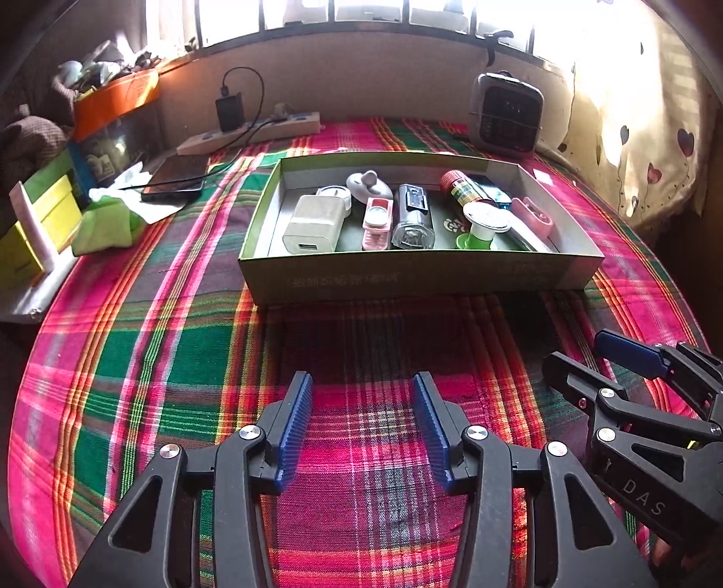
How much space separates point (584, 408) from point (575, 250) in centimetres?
14.6

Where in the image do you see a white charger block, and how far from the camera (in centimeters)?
(312,223), 16.9 centimeters

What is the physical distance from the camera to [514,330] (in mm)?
148

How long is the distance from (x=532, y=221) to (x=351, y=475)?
0.763ft

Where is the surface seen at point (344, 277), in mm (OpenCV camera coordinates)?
(-8, -16, 143)

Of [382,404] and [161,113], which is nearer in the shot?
[382,404]

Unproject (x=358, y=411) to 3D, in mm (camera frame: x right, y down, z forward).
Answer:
(-1, 47, 120)

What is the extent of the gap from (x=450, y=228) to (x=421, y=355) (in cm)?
11.8

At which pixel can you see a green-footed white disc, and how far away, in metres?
[481,223], 0.157 metres

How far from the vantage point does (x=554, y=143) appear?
445mm

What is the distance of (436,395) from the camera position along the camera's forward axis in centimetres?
9.4

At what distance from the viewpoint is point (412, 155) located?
9.01 inches

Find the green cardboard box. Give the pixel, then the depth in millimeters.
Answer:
(406, 276), 146 millimeters

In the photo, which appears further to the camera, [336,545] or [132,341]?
[132,341]

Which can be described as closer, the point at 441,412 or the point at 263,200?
the point at 441,412

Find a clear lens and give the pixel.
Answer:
(414, 217)

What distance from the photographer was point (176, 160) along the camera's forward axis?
295mm

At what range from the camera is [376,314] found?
0.155 meters

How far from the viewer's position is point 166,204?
231 millimetres

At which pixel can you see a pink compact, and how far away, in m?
(376, 222), 0.169 m

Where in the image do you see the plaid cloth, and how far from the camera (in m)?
(135, 362), 0.131 m

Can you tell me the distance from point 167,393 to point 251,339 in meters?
0.060

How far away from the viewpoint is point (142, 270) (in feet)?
0.606
